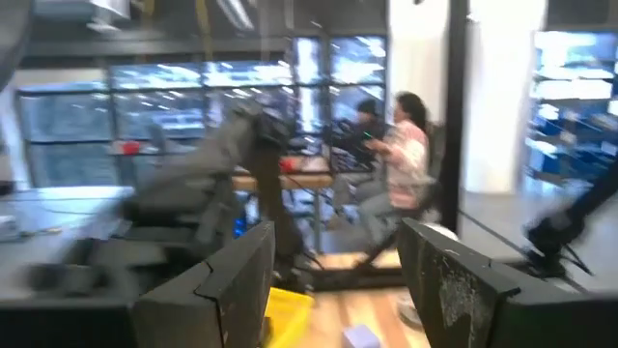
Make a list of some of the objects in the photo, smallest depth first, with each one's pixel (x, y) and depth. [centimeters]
- yellow plastic bin: [289, 312], 59.1 cm
- wooden desk: [332, 313], 61.6 cm
- wooden desk: [314, 169], 209.2 cm
- metal shelving rack: [579, 140], 374.6 cm
- red object: [128, 147], 437.8 cm

